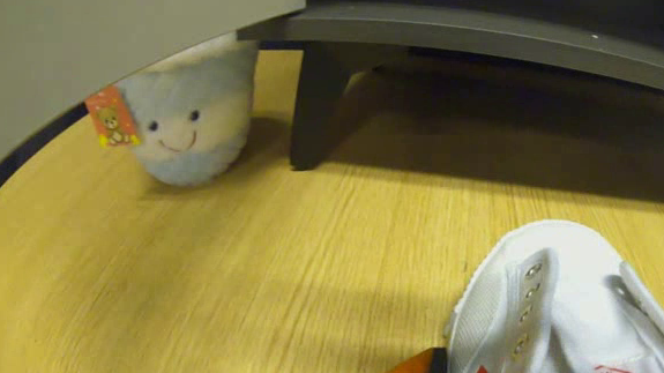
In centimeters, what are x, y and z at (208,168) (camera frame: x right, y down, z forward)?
(-9.6, -1.5, 27.2)

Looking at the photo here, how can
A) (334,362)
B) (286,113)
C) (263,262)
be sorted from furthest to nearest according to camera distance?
(286,113), (263,262), (334,362)

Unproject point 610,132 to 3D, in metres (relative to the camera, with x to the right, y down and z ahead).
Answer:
(0.282, -0.068, 0.299)

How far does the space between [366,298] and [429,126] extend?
0.202 meters

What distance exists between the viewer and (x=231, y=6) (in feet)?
0.499

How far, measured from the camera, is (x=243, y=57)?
23.9 cm

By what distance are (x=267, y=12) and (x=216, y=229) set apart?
152 millimetres

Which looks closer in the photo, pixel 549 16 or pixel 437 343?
pixel 437 343

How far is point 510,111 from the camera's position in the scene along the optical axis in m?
0.342

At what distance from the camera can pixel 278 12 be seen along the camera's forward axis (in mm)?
185

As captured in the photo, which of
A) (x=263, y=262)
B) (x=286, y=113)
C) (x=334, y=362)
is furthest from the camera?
(x=286, y=113)

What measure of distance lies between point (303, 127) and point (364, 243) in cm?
10.7

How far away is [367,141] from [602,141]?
23.0 cm

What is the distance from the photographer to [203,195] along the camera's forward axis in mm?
271

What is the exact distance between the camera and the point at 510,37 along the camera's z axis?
16.5 centimetres

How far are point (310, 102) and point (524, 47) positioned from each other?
15.0cm

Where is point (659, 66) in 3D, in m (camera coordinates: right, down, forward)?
(0.175, -0.082, 0.135)

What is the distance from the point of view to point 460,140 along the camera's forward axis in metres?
0.302

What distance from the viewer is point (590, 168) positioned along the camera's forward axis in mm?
254

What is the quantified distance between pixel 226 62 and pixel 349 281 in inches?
6.78

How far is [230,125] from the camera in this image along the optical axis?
262 mm

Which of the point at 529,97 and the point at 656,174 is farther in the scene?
the point at 529,97

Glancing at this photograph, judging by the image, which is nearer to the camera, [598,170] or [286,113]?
[598,170]
